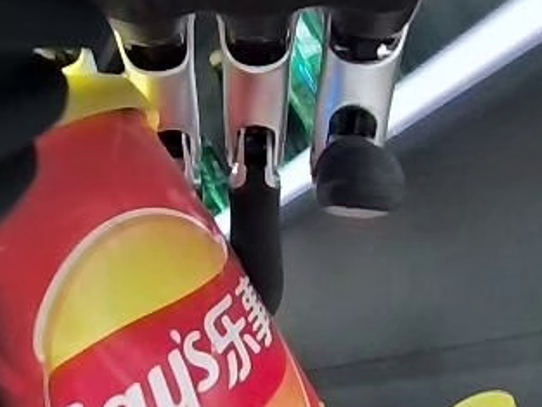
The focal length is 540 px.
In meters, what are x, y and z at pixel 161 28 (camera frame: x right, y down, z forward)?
(-0.025, -0.039, 0.122)

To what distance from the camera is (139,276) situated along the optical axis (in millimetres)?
87

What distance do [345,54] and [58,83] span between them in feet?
0.27

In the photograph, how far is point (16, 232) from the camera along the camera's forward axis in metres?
0.08

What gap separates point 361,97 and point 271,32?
33 millimetres

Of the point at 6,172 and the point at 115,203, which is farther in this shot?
the point at 115,203

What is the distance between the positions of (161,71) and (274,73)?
1.16 inches

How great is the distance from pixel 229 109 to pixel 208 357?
84 millimetres

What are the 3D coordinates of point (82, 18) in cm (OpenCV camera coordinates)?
(-2.1, -2.1, 6.0)

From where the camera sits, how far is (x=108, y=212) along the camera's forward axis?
0.296 ft

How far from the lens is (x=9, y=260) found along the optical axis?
0.08 meters

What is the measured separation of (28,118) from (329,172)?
0.09 metres

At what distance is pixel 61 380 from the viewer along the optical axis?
80 millimetres

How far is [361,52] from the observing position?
129mm

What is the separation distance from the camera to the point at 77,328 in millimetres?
82

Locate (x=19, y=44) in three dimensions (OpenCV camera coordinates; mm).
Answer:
(-25, -16, 53)

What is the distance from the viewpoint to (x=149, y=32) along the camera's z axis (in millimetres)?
124

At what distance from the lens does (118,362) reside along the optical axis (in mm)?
82
